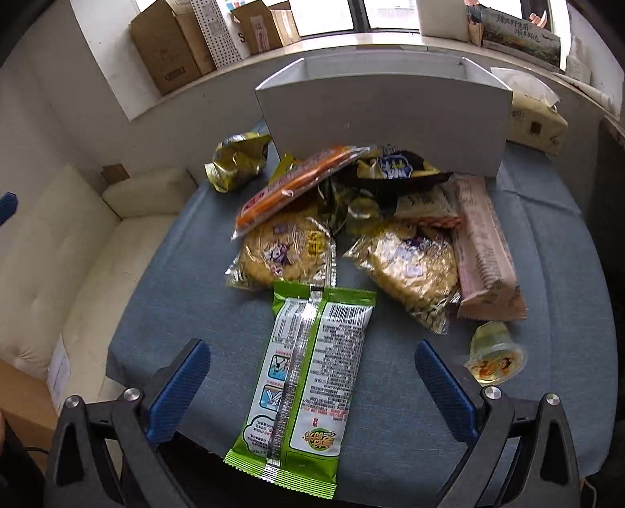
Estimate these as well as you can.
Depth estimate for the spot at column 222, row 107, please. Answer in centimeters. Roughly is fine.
54 cm
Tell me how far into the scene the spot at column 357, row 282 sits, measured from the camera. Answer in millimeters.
200 mm
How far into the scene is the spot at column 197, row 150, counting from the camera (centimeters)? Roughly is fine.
68 cm
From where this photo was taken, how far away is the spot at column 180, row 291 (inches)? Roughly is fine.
9 in
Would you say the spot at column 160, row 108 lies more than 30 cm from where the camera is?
yes
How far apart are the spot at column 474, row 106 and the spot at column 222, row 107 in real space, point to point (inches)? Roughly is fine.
23 in
